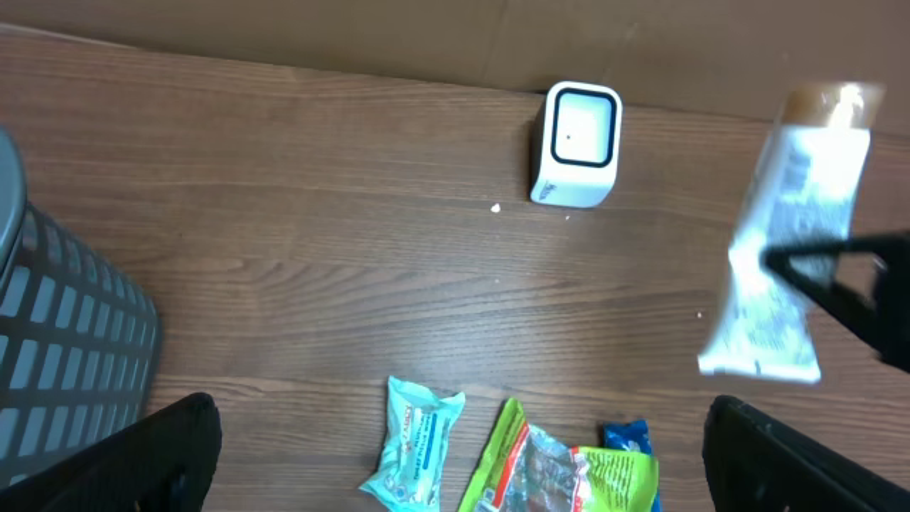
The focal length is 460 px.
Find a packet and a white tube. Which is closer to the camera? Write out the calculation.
Packet: pixel (405, 482), depth ≈ 41.9 cm
White tube: pixel (798, 208), depth ≈ 28.5 cm
Comparison: 28.5 < 41.9
Answer: white tube
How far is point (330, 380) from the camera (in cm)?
47.2
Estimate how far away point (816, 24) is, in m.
0.494
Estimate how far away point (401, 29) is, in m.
0.524
